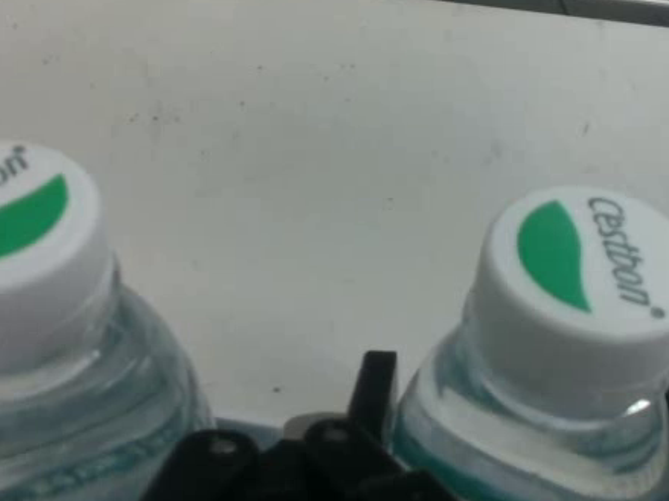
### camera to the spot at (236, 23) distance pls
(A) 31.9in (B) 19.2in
B

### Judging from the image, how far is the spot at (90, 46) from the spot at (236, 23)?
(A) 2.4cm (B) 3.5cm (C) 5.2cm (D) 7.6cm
D

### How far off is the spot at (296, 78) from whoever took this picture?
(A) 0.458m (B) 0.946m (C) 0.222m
A

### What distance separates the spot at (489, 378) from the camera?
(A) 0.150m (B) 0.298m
A

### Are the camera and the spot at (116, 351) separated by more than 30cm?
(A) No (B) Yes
A

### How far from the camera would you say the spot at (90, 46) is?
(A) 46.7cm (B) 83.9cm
A

